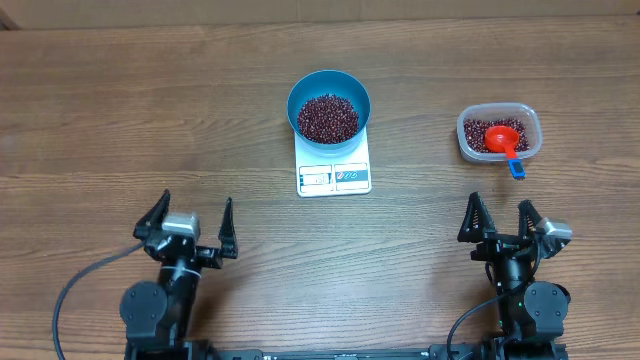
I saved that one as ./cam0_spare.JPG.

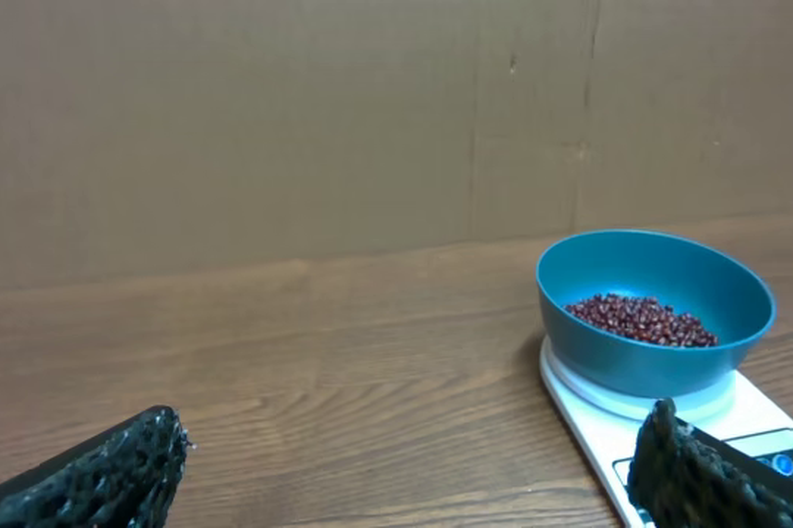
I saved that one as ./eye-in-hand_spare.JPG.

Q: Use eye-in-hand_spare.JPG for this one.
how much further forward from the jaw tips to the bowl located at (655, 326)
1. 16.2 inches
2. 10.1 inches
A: 2
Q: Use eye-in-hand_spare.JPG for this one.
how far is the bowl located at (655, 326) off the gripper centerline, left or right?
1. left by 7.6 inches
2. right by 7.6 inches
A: 2
